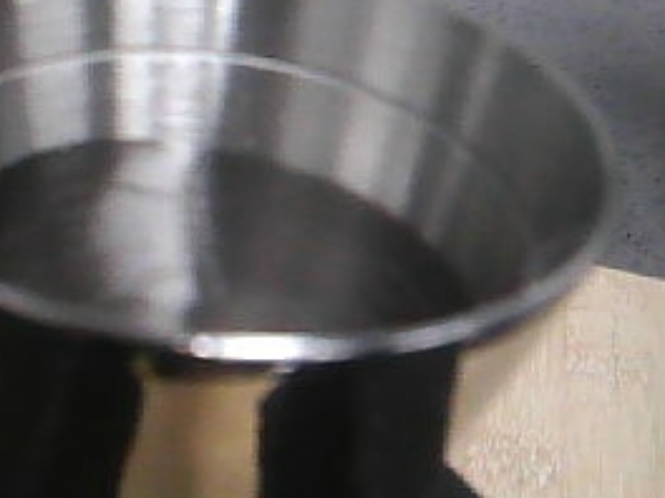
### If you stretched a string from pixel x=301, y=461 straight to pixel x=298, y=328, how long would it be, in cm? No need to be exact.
About 3 cm apart.

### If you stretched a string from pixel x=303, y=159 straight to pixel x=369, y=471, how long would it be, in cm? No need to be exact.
About 4 cm apart.

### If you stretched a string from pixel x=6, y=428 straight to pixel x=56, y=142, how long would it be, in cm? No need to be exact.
About 3 cm apart.

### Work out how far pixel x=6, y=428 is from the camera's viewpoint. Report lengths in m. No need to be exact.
0.06 m, roughly.

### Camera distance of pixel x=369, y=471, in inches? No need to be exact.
I'd estimate 3 in.

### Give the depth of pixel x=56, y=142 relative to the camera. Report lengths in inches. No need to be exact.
Estimated at 4 in.

